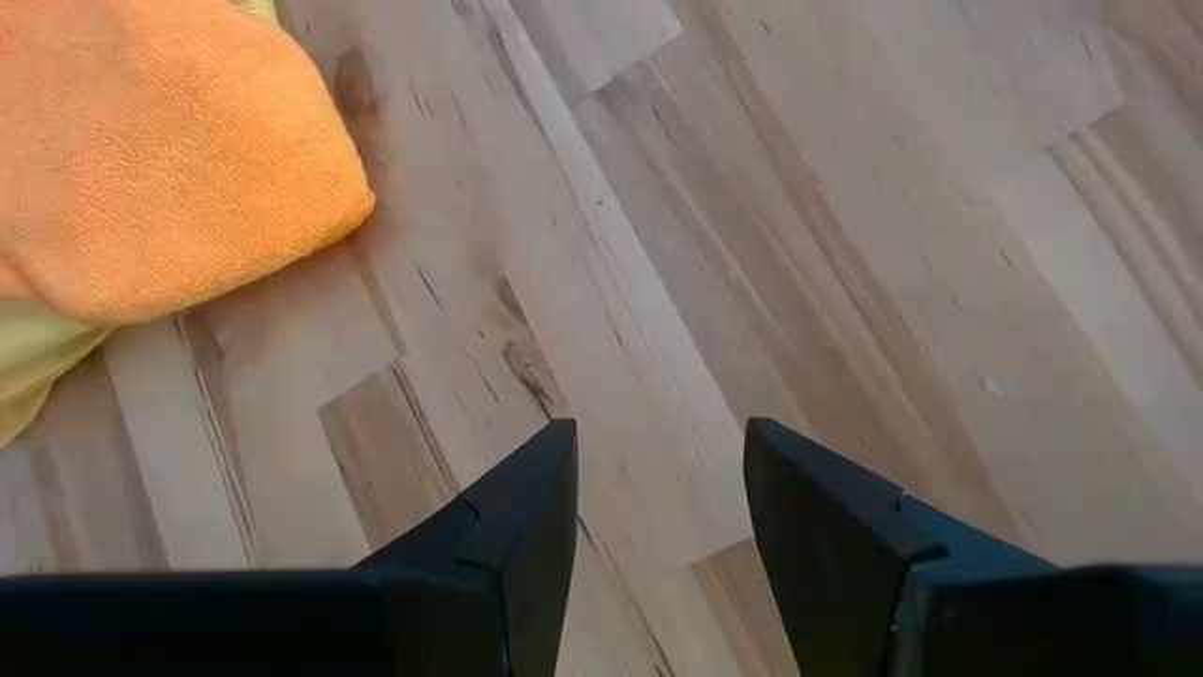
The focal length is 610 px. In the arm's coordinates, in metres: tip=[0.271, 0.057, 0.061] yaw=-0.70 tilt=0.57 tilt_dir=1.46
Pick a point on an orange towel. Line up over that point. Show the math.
Orange towel: pixel (181, 170)
Going straight down, the gripper lands at: (733, 429)
Offset right in the image ≈ -0.169 m
Offset up in the image ≈ 0.083 m
Image right, in the arm's axes = (cos(yaw), sin(yaw)) = (cos(-0.70), sin(-0.70)) = (0.765, -0.644)
Image up, in the arm's axes = (-sin(yaw), cos(yaw)) = (0.644, 0.765)
Move = offset right · image right + offset up · image up = -0.169 · (0.765, -0.644) + 0.083 · (0.644, 0.765) = (-0.076, 0.172) m
Target = tip + move = (0.271, 0.057) + (-0.076, 0.172) = (0.195, 0.229) m
Length of the move = √((-0.076)² + 0.172²) = 0.188 m
Lined up before moving (within 0.02 m)? 0.188 ≥ 0.02, so no
